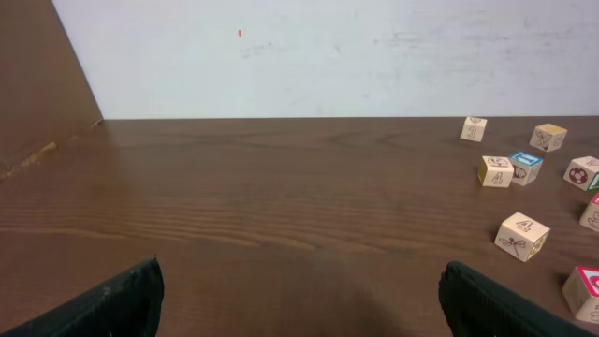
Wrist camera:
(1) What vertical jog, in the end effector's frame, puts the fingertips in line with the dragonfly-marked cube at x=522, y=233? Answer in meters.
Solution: You'd move 0.106 m down.
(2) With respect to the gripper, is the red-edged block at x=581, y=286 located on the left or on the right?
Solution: I'm going with right.
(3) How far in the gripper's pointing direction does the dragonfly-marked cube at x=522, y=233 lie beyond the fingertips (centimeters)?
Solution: That'd be 15.6 cm.
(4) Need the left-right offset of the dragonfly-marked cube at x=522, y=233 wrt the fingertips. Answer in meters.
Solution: Probably 0.207 m right.
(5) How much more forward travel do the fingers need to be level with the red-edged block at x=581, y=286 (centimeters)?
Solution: About 10.1 cm along the axis.
